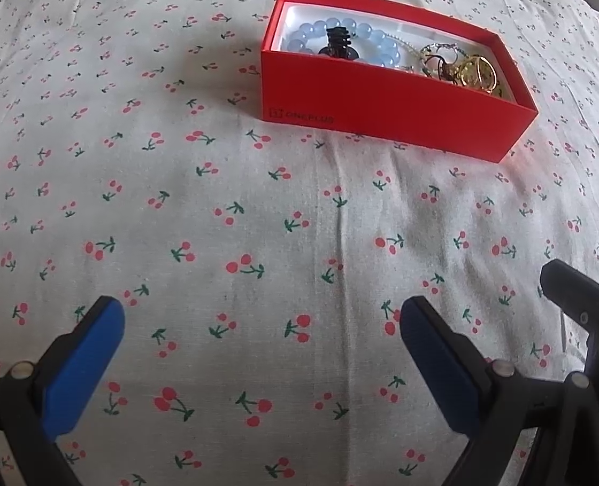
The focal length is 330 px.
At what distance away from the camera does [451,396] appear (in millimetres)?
76

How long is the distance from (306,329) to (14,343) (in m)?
0.164

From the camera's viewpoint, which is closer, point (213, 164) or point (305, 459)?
point (305, 459)

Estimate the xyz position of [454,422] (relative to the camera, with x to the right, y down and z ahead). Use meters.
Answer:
(0.042, 0.048, 0.071)

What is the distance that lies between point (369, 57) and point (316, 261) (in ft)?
0.433

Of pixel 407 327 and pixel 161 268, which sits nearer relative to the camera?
pixel 407 327

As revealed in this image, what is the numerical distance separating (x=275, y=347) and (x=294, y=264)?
4.2 cm

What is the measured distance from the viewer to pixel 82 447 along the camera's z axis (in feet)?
0.361

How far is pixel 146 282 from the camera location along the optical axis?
0.151 meters

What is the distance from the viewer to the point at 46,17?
26.4 centimetres

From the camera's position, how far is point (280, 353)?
14.3 cm

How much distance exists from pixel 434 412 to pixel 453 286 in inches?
2.63

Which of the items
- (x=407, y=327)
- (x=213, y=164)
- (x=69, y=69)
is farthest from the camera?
(x=69, y=69)

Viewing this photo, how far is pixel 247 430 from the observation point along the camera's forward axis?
0.410ft

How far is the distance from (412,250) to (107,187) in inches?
6.97

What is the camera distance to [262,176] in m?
0.178

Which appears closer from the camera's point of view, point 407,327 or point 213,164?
point 407,327

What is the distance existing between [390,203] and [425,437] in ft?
0.410

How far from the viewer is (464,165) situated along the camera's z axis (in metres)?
0.198

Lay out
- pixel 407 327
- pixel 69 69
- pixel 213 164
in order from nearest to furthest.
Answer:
pixel 407 327
pixel 213 164
pixel 69 69

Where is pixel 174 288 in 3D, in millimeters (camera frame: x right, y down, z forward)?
(-60, 23, 152)

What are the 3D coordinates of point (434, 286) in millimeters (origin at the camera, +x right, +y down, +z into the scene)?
(71, 24, 163)

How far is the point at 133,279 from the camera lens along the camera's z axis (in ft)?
0.494
